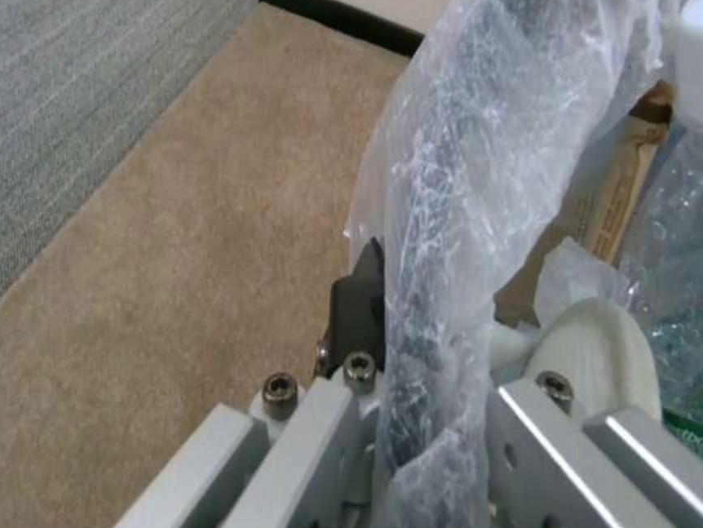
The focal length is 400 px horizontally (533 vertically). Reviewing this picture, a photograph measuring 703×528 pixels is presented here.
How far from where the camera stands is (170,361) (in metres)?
0.46

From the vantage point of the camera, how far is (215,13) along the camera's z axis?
2.894ft

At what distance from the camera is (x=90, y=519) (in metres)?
0.37

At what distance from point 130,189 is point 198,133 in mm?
137

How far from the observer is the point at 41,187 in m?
0.56

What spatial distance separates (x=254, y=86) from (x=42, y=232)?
15.57 inches

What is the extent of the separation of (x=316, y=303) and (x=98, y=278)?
0.28 meters

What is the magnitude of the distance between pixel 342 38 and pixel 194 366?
2.202 ft

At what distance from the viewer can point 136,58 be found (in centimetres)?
75.2

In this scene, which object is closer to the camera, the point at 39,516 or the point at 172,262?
the point at 39,516

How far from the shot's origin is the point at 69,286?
49.1cm

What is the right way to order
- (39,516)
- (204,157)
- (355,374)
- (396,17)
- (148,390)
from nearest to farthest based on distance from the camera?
(355,374) < (39,516) < (148,390) < (204,157) < (396,17)

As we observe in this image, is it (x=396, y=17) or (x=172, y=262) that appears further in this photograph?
(x=396, y=17)

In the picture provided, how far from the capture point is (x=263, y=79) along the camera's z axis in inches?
30.74

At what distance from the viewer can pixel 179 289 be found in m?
0.51

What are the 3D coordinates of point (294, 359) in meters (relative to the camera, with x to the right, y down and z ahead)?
(-0.068, 0.087, 0.488)

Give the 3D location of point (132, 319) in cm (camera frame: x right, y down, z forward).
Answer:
(-26.4, 5.0, 48.1)
